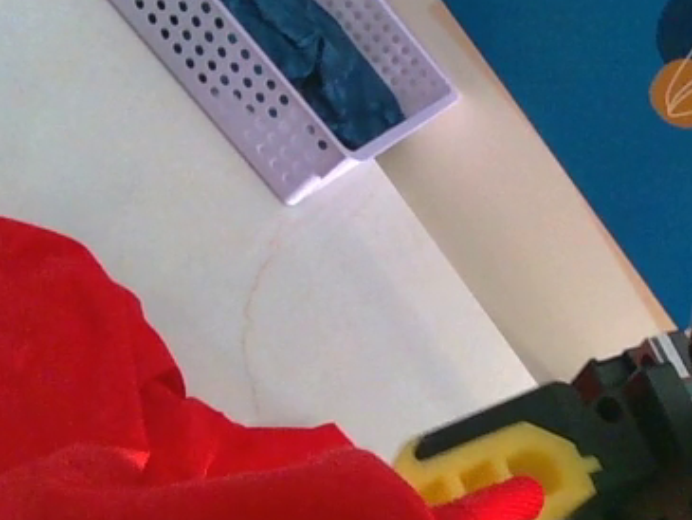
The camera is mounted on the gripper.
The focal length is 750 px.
<question>Quick one: depth of pixel <346, 109>?</question>
<answer>28.3 inches or so.</answer>
<question>Give me the range from the camera to pixel <355, 410>.</question>
<answer>21.3 inches or so.</answer>
<question>What's the range from the camera to pixel <564, 147>?</question>
<answer>Roughly 28.4 inches from the viewpoint.</answer>
<question>Let me check the distance from pixel <346, 109> to pixel <476, 84>.</question>
<answer>5.5 inches or so.</answer>
<question>Could you work out the distance between pixel <355, 410> and pixel <201, 346>?</question>
<answer>Approximately 4.9 inches.</answer>
<question>Find the distance between pixel <495, 57> and the camera.</question>
<answer>Its depth is about 29.0 inches.</answer>
